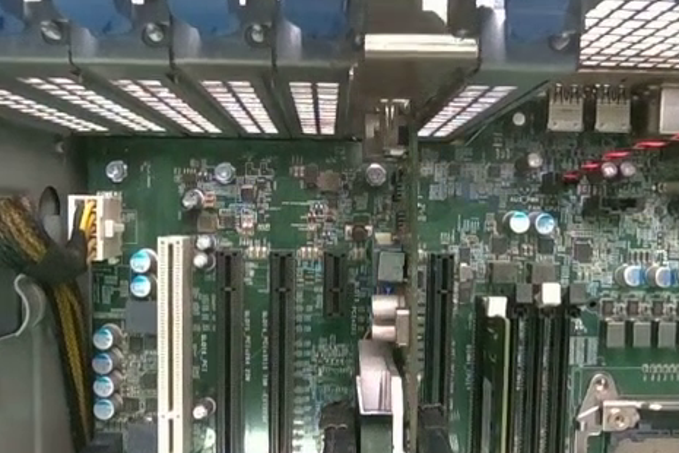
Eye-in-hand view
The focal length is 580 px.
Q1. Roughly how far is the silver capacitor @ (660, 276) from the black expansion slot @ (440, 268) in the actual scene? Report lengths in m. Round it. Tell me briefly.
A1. roughly 0.09 metres

